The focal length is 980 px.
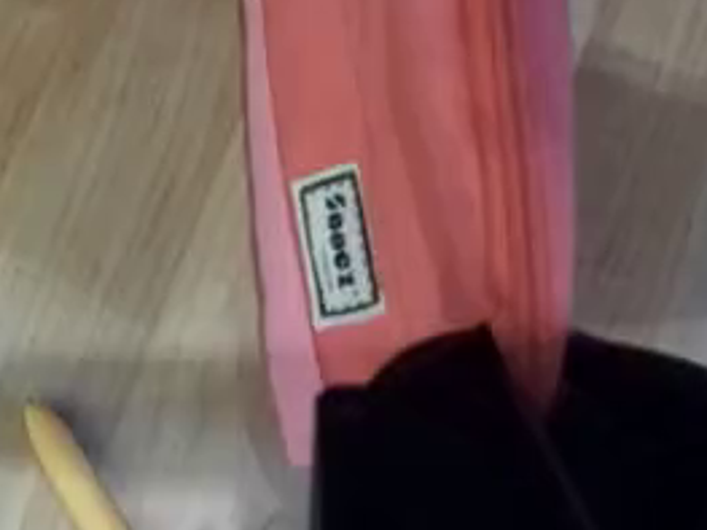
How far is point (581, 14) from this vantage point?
1.014 feet

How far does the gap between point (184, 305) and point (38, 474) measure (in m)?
0.06

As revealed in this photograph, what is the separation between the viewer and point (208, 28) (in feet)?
0.96

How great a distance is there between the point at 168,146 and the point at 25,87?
4.5 cm

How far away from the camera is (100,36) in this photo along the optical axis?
287 millimetres

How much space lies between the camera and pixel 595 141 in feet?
0.98

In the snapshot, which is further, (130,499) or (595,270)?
(595,270)

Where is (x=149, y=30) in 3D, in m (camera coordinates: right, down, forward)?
(-0.061, -0.070, 0.289)

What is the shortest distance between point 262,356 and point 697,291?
129mm

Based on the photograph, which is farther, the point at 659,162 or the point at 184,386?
the point at 659,162

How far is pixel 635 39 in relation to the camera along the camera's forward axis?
310 mm

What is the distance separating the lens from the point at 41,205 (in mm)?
274

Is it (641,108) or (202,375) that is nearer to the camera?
(202,375)

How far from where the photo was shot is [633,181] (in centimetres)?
29.9

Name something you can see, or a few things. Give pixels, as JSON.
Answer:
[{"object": "bag", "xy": [393, 76]}]

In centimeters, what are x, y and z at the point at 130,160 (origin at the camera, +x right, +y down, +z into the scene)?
(-6.5, -3.0, 28.0)

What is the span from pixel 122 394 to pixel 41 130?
0.263 feet

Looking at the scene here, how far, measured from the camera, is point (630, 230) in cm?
29.5
